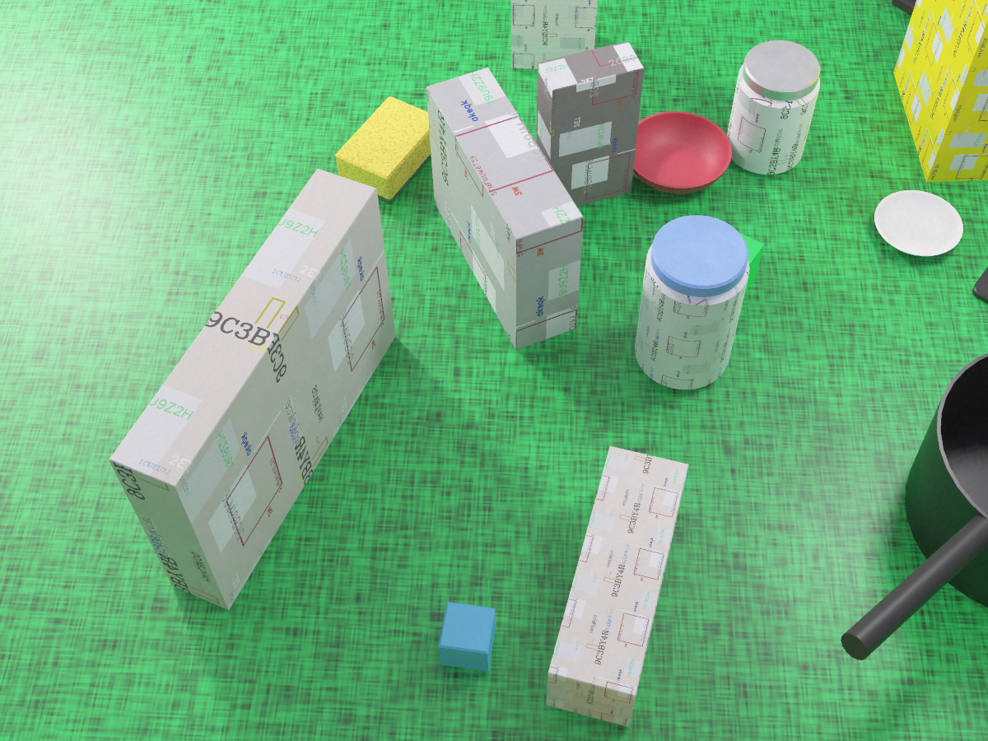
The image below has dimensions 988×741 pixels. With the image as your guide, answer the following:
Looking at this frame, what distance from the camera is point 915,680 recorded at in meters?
1.029

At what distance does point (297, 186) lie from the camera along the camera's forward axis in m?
1.342

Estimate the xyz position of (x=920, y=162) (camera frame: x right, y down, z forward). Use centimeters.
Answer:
(44.5, -21.7, 134.7)

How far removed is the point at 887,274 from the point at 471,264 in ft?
1.338

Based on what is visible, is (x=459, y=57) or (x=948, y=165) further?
(x=459, y=57)

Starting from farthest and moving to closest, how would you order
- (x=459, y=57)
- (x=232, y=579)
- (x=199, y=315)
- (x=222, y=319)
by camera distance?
(x=459, y=57)
(x=199, y=315)
(x=232, y=579)
(x=222, y=319)

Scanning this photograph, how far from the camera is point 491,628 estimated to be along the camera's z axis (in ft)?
3.344

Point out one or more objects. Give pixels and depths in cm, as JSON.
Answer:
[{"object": "box", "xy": [590, 119], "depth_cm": 122.4}]

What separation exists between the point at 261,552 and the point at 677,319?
0.405m

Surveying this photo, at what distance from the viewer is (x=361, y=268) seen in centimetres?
108.8

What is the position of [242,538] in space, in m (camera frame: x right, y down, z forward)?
(-0.204, 0.136, 1.046)

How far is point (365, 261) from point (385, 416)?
0.525 ft

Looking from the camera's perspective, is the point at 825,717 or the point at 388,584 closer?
the point at 825,717

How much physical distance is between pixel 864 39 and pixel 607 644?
82.3 centimetres

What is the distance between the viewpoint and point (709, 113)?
1.395 metres

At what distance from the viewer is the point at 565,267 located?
1147mm

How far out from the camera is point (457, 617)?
1.023 metres

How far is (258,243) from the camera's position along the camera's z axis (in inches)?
51.13
